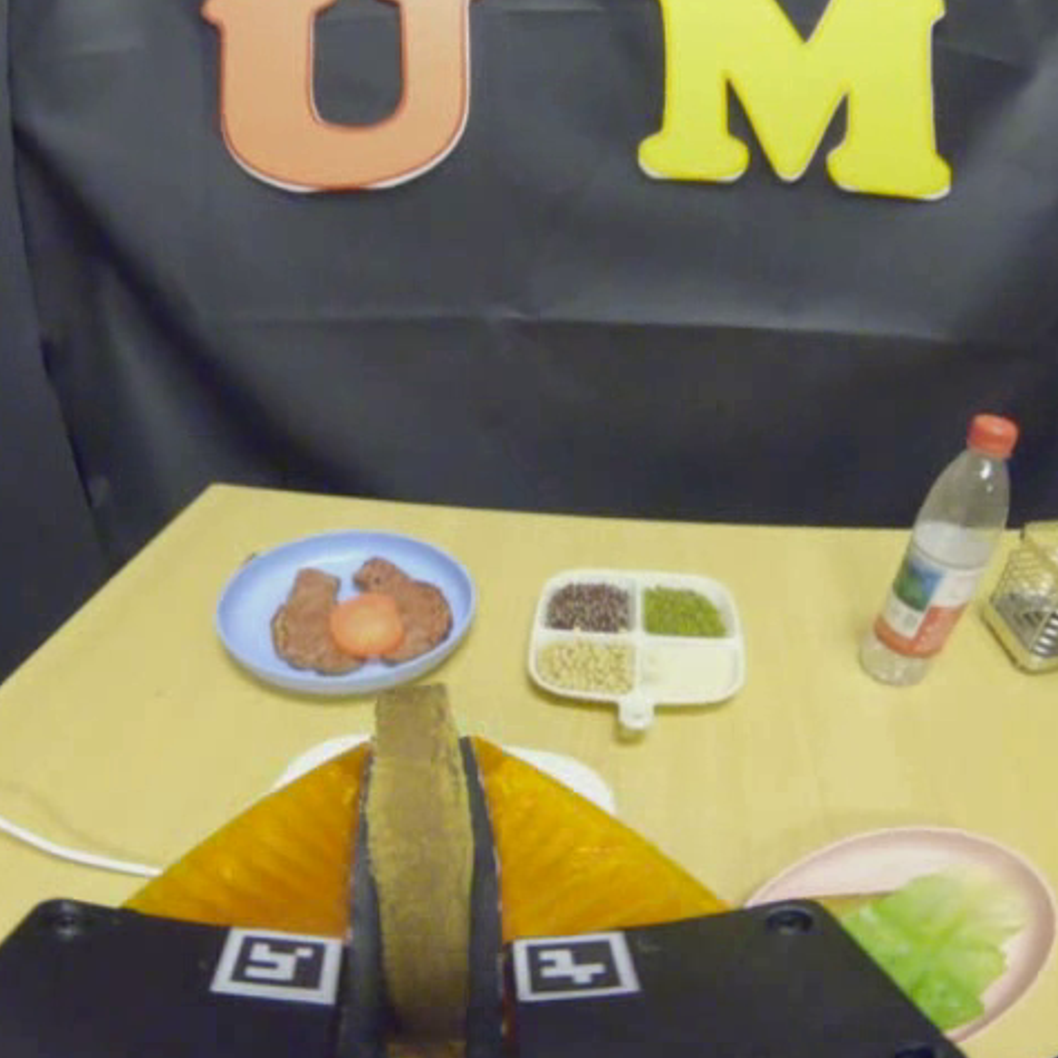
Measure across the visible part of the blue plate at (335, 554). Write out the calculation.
Physical size ≈ 20.6 cm
Edges: (217, 613), (474, 613)
Size in pixels = 474 − 217 = 257 px
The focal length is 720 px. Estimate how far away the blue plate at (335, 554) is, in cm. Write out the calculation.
Depth = focal length × physical size ÷ size in pixels = 720 × 20.6 ÷ 257 = 57.7 cm
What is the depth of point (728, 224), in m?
0.698
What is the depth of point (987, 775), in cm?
33.1
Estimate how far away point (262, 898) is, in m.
0.077
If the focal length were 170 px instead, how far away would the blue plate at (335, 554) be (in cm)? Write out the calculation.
Depth = focal length × physical size ÷ size in pixels = 170 × 20.6 ÷ 257 = 13.6 cm
